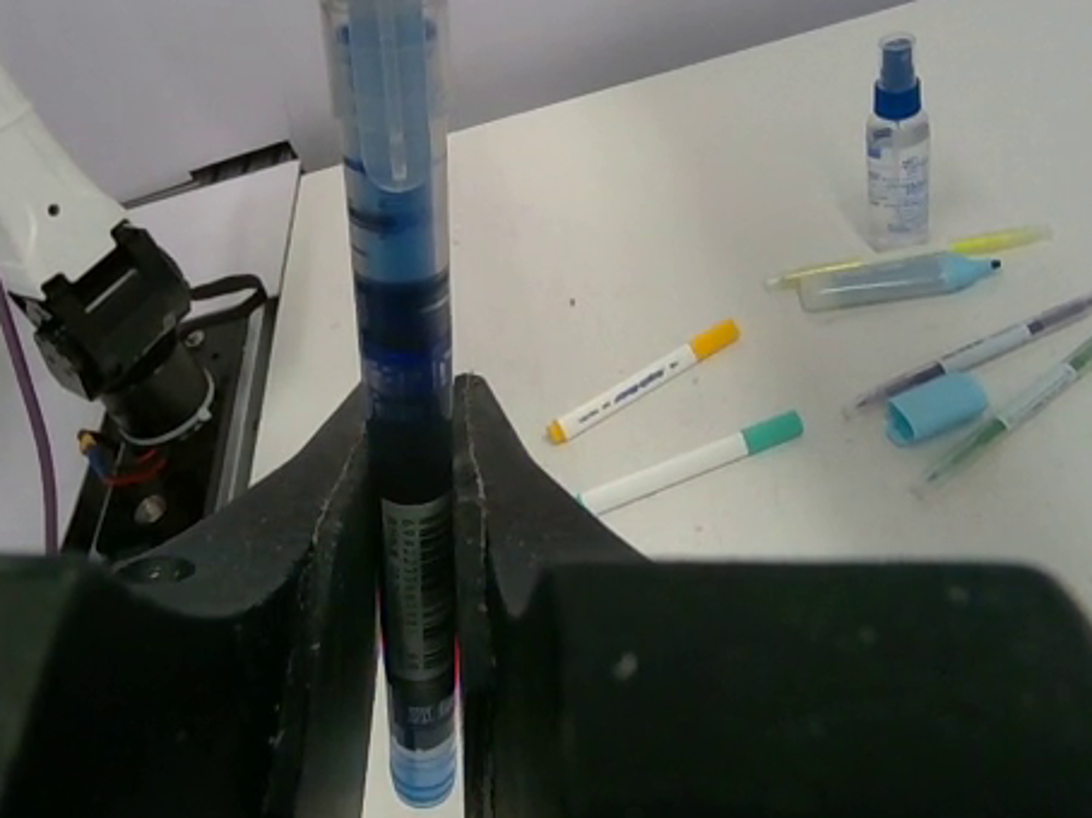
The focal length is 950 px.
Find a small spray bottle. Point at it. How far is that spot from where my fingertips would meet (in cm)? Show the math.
Where the fingertips would meet: at (425, 395), depth ≈ 14.9 cm
Small spray bottle: at (900, 121), depth ≈ 48.9 cm
Ahead = object depth - fingertip depth = 48.9 - 14.9 = 34.0 cm
Right of the fingertips ≈ 23.4 cm
Down from the fingertips ≈ -10.5 cm
Straight-line distance = √(ahead² + right² + down²) = √(34.0² + 23.4² + (-10.5)²) = 42.6 cm
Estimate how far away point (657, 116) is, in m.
0.726
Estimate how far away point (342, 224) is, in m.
0.740
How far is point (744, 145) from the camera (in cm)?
66.6
